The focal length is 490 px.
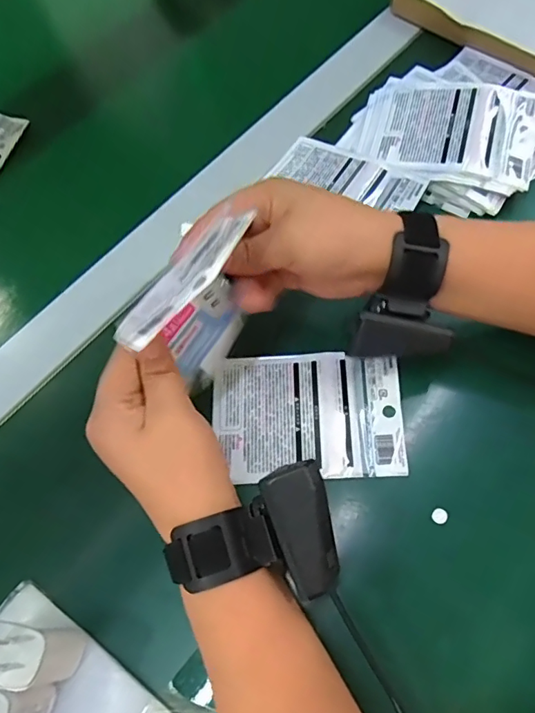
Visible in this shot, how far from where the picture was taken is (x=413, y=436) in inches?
13.42

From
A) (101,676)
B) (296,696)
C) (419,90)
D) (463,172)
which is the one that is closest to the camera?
(296,696)

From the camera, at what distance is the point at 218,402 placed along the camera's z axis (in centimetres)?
37.2

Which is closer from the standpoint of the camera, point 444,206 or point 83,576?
point 83,576

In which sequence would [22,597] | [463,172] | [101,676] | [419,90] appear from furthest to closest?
1. [419,90]
2. [463,172]
3. [22,597]
4. [101,676]

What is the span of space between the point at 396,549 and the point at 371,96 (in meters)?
0.414

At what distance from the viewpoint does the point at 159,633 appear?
0.304m

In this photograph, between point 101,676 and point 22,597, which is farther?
point 22,597

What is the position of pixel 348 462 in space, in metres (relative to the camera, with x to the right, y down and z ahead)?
(0.060, 0.077, 0.332)

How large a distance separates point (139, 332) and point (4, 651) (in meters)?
0.181

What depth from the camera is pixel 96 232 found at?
155.6cm

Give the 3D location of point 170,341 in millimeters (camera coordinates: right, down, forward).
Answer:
(-55, -6, 305)

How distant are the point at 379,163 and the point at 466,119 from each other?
0.271 ft

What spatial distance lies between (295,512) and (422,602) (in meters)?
0.117

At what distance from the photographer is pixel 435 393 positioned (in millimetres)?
352

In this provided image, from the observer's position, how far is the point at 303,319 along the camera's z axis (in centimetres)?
44.2

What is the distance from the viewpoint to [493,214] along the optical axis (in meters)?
0.414

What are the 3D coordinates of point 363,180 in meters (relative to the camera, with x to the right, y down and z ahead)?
(0.088, -0.148, 0.438)

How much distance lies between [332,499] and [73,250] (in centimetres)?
139.5

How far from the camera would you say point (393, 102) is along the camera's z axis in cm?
46.9

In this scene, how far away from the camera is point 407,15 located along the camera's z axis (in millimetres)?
541

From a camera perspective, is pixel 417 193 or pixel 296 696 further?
pixel 417 193
